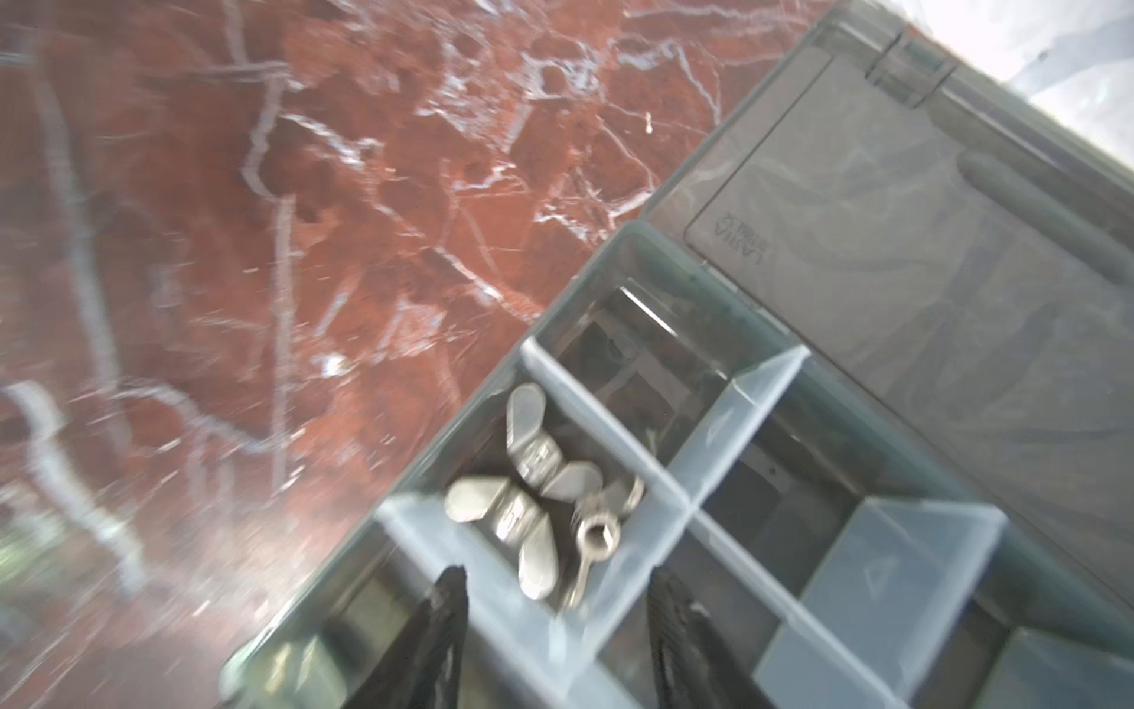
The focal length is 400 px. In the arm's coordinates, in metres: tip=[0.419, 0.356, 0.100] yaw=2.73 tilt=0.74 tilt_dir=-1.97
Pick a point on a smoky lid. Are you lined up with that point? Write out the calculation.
Smoky lid: pixel (920, 276)
Going straight down, the gripper lands at: (550, 542)
Gap right in the image ≈ 0.185 m
Gap up in the image ≈ 0.113 m
Image right, in the arm's axes = (cos(yaw), sin(yaw)) = (cos(2.73), sin(2.73)) = (-0.916, 0.400)
Image up, in the arm's axes = (-sin(yaw), cos(yaw)) = (-0.400, -0.916)
Move = gap right · image right + gap up · image up = 0.185 · (-0.916, 0.400) + 0.113 · (-0.400, -0.916) = (-0.215, -0.030) m
Goal = tip + move = (0.419, 0.356) + (-0.215, -0.030) = (0.204, 0.326) m
Length of the move = √((-0.215)² + (-0.030)²) = 0.217 m
Lined up (within 0.02 m)? 0.217 ≥ 0.02, so no
